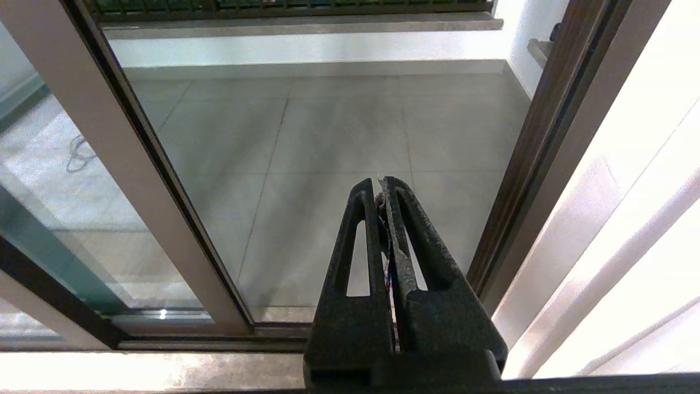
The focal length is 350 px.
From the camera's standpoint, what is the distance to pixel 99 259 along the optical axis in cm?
79.7

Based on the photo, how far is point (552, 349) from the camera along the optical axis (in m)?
0.578

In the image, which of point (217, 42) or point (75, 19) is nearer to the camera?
point (75, 19)

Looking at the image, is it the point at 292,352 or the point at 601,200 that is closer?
the point at 601,200

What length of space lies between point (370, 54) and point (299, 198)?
1.076 meters

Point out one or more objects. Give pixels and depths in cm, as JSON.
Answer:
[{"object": "stile", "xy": [148, 192], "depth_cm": 59.7}, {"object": "floor track", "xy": [219, 341], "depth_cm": 99.7}]

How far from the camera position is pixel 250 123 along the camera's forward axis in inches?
67.55

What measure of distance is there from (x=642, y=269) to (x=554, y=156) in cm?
16.2

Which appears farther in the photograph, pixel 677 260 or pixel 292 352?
pixel 292 352

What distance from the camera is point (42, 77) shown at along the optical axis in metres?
0.440

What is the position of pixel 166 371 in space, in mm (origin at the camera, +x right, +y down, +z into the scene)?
(-507, 474, 950)

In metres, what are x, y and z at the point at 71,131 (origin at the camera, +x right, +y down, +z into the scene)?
(-0.410, -0.098, 0.507)

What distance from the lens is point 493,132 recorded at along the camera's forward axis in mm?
1602

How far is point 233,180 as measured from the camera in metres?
1.466

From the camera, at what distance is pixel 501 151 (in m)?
1.513

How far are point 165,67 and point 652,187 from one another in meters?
2.319

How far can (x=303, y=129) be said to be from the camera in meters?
1.676

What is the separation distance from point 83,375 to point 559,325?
46.15 inches
